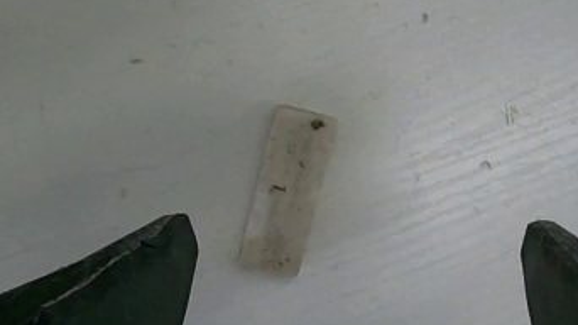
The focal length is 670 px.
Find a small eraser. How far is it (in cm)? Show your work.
Pixel: (303, 136)
Edges: (267, 270), (308, 112)
Size in the image = √((308 − 267)² + (270 − 112)²) = 163 px
True size ≈ 5.3 cm
Distance from the camera = focal length × true size ÷ size in the image = 670 × 5.3 ÷ 163 = 21.8 cm
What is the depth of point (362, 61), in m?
0.22
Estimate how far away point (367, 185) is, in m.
0.23
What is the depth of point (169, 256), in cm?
13.8
